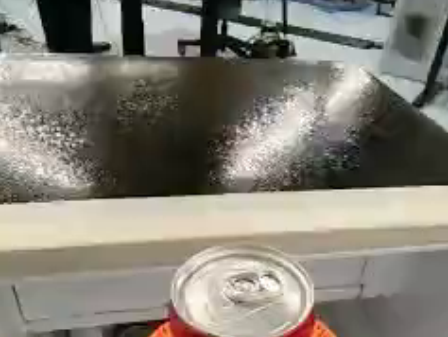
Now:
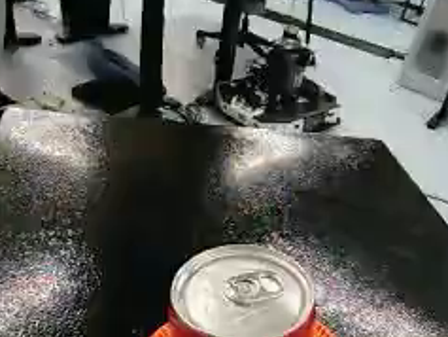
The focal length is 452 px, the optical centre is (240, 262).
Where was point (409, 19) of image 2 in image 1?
[384, 13]
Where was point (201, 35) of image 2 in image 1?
[182, 43]
